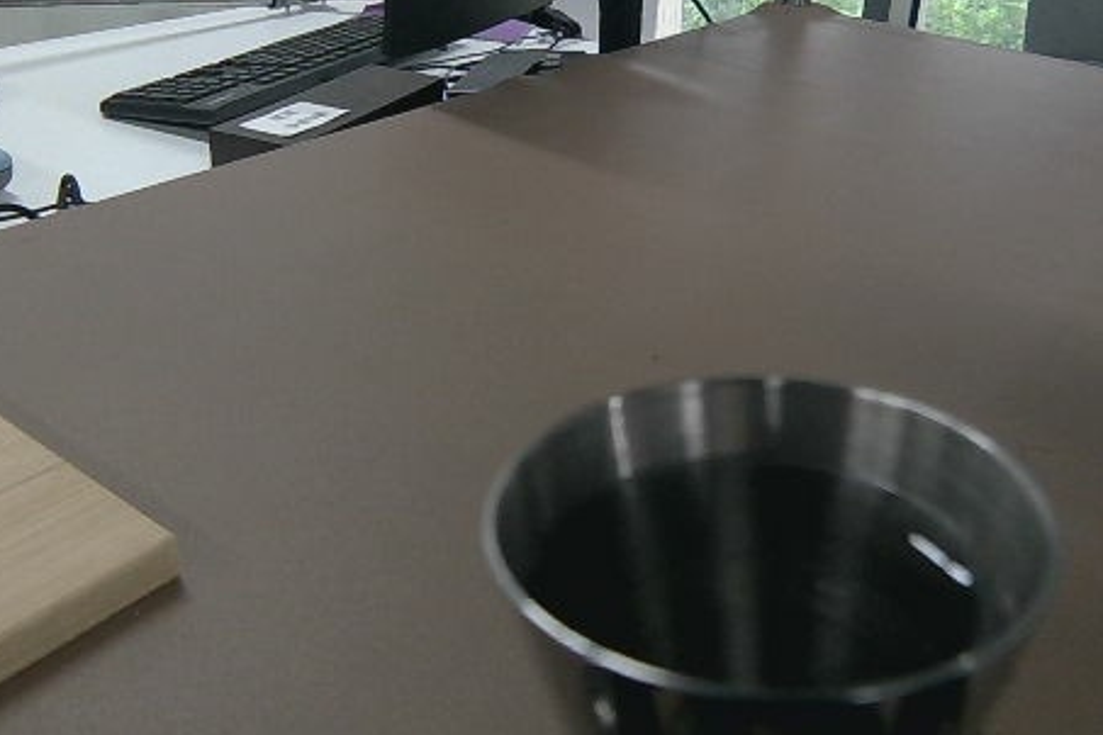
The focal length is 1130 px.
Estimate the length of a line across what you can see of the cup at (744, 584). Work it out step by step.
Actual size ≈ 4.4 cm
Endpoints: (500, 584), (1050, 584)
Apparent size = 1050 − 500 = 550 px
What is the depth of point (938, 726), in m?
0.08
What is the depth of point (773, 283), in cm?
62.3
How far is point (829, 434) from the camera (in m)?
0.11
